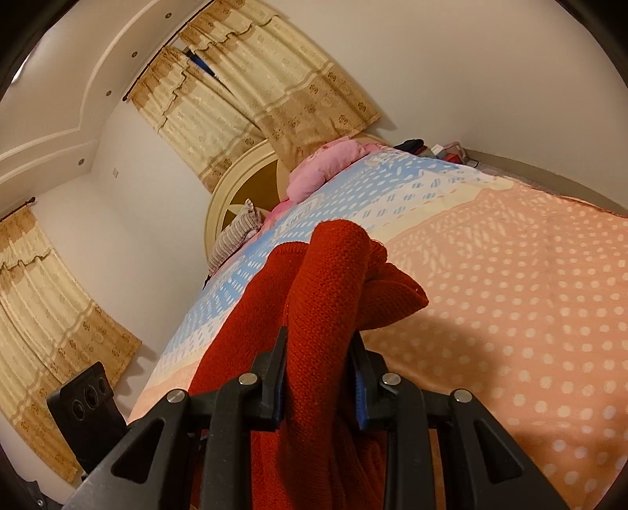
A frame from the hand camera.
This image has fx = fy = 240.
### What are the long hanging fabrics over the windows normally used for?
Blocking light and giving privacy

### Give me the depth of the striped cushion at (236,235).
around 1.80m

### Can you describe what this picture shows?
A black gripper holds a bunched-up red cloth in front of a bed in a room with pale walls and gold-beige curtains.

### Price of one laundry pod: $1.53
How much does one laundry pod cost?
$1.53

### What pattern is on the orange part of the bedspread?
White dots

